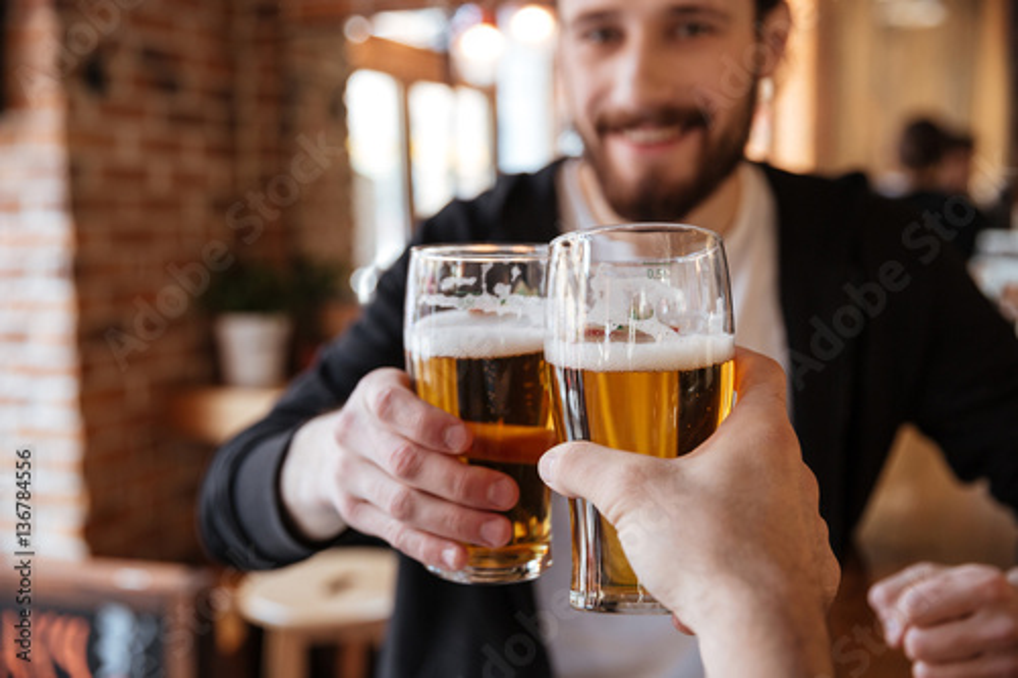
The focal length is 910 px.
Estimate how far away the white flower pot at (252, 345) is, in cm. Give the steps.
Opposite edges: (213, 330), (291, 330)
Real size ≈ 25.9 cm
Size in the image = 291 - 213 = 78 px
Depth = focal length × real size / size in the image = 910 × 25.9 / 78 = 302.2 cm
